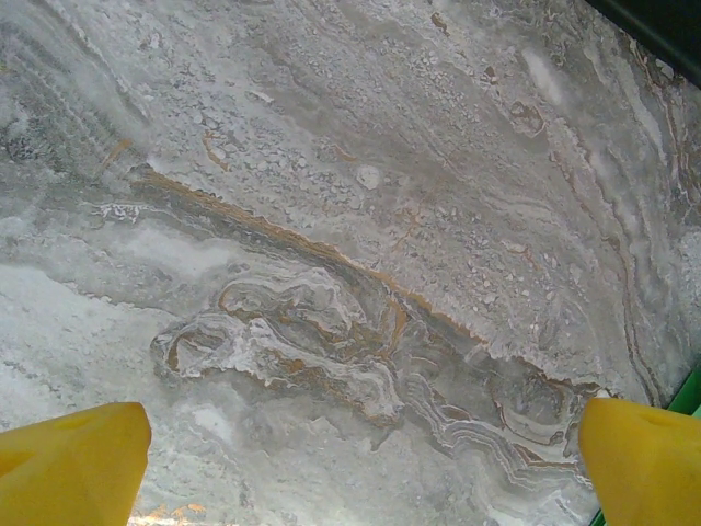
The image puts point (605,317) at a depth of 23.4 cm.
Measured from the camera, the closer of point (502,114) and point (346,32) is point (346,32).
Relative to the camera, point (440,173) sits at a depth of 19.8 cm.
distance from point (435,365) to point (502,114) is roughly 12.6 cm
Of point (584,214) and point (435,365), the one with the larger depth is point (584,214).
distance from point (684,373) to point (605,317) is roughly 7.6 cm
Point (684,373) appears at a camera distance of 25.8 cm.
The distance of point (346,32) from point (584,214) is about 15.3 cm.
